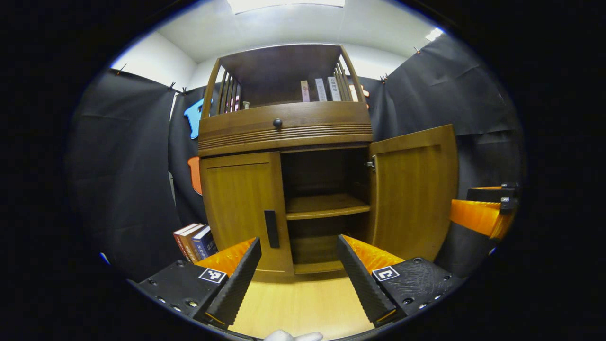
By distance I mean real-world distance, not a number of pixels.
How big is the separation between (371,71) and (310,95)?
93.8 centimetres

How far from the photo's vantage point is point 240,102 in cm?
71.4

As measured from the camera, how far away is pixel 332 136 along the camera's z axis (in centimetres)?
39.3

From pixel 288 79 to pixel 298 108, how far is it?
1.592ft

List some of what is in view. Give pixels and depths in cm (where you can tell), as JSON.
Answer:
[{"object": "ceiling light panel", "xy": [271, 3]}, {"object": "shoe cabinet", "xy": [283, 128], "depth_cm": 39.7}]

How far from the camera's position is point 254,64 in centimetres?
52.4

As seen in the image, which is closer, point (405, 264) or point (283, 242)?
point (405, 264)

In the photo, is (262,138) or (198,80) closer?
(262,138)

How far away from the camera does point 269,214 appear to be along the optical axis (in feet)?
1.247

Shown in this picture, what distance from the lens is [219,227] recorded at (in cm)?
41.1

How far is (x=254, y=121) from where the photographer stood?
39.7 centimetres

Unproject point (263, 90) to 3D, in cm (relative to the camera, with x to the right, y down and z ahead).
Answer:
(-21.4, -53.6, 74.2)

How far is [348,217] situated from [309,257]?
0.300m

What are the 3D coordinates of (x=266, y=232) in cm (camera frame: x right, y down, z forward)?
(-10.3, 20.7, 41.5)

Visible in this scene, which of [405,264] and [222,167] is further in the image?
[222,167]

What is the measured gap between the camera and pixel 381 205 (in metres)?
0.358

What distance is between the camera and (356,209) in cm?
41.4

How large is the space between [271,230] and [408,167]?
1.251 feet
